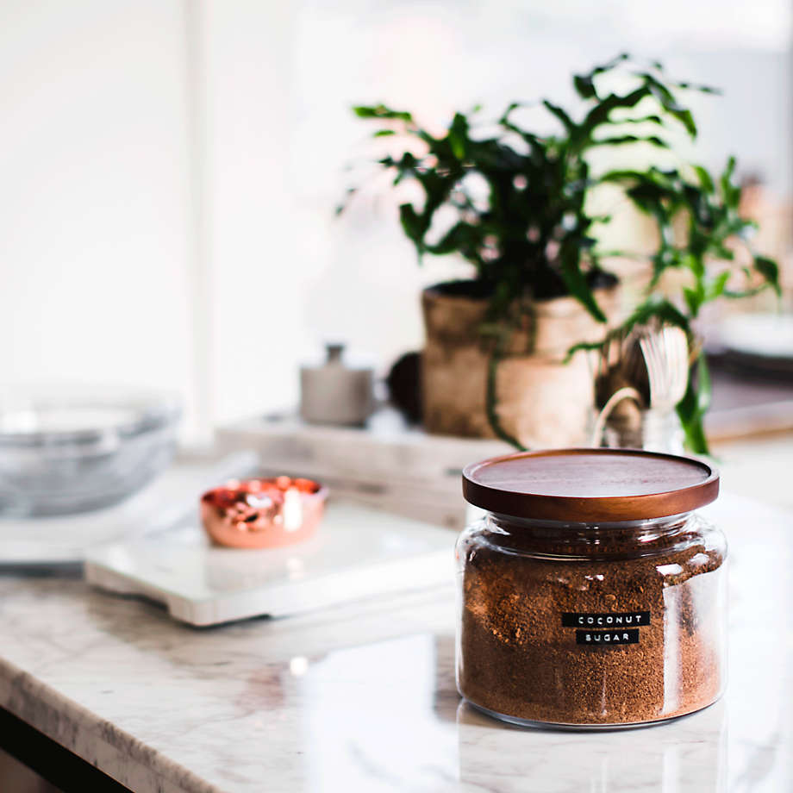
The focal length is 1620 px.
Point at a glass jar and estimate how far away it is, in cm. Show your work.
Location: (591, 589)
Edges: (578, 726), (602, 449)
Size in pixels = √((602 − 578)² + (726 − 449)²) = 278 px
Actual size ≈ 15.3 cm
Distance from the camera = focal length × actual size ÷ size in pixels = 1620 × 15.3 ÷ 278 = 89.2 cm
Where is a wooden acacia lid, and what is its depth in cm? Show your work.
Location: (590, 485)
Edges: (463, 485), (718, 483)
Size in pixels = √((718 − 463)² + (485 − 483)²) = 255 px
Actual size ≈ 14.4 cm
Distance from the camera = focal length × actual size ÷ size in pixels = 1620 × 14.4 ÷ 255 = 91.5 cm
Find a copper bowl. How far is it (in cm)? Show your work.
Location: (263, 512)
Edges: (201, 518), (324, 505)
Size in pixels = √((324 − 201)² + (518 − 505)²) = 124 px
Actual size ≈ 8.8 cm
Distance from the camera = focal length × actual size ÷ size in pixels = 1620 × 8.8 ÷ 124 = 115.0 cm
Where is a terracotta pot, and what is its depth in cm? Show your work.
Location: (520, 376)
Edges: (423, 364), (590, 374)
Size in pixels = √((590 − 423)² + (374 − 364)²) = 167 px
Actual size ≈ 12.9 cm
Distance from the camera = focal length × actual size ÷ size in pixels = 1620 × 12.9 ÷ 167 = 125.1 cm
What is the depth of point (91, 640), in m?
1.060
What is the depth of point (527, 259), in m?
1.234
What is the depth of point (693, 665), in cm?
90.4
